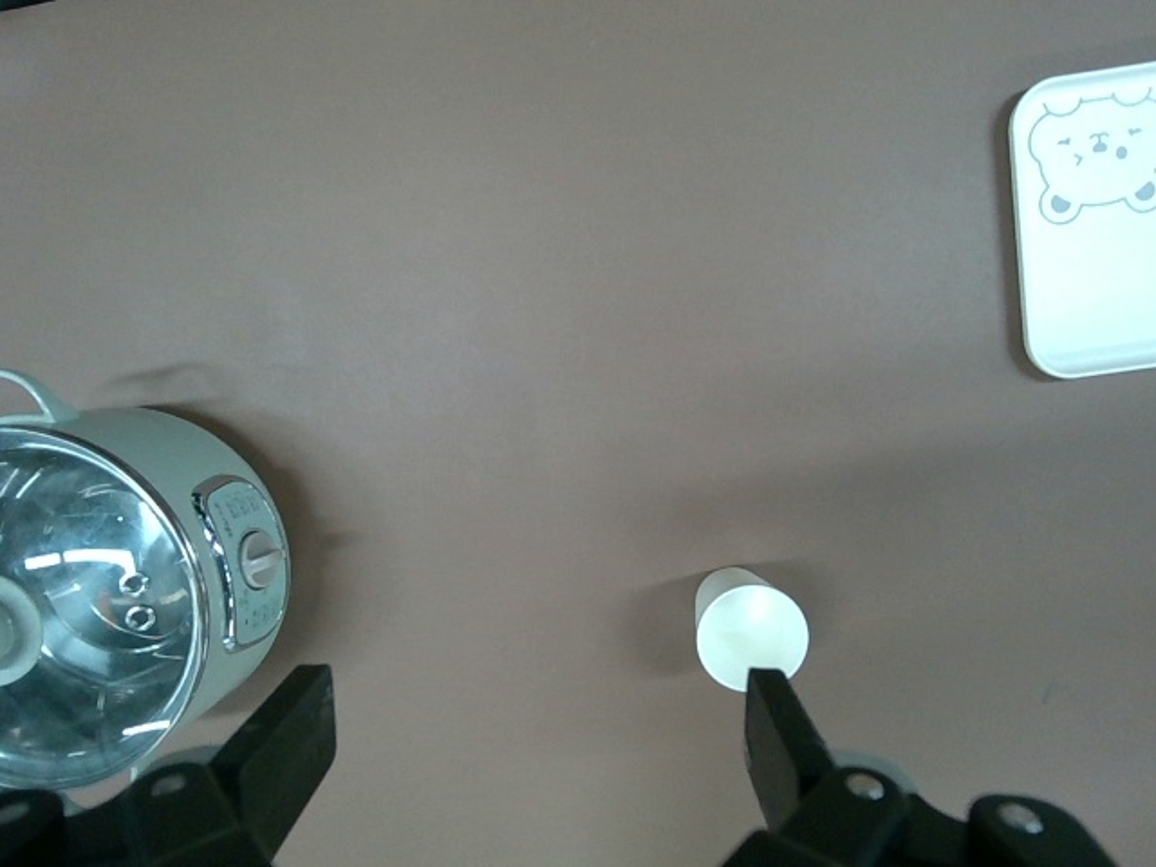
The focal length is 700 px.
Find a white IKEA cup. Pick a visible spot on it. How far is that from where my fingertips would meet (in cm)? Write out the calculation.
Where the fingertips would meet: at (539, 706), depth ≈ 16.4 cm
White IKEA cup: at (748, 624), depth ≈ 48.5 cm
Forward = object depth - fingertip depth = 48.5 - 16.4 = 32.1 cm
Right of the fingertips ≈ 12.5 cm
Down from the fingertips ≈ 6.4 cm
Straight-line distance = √(forward² + right² + down²) = √(32.1² + 12.5² + 6.4²) = 35.0 cm
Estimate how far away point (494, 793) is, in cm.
59.0
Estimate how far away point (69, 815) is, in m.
0.107
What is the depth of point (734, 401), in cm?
55.0
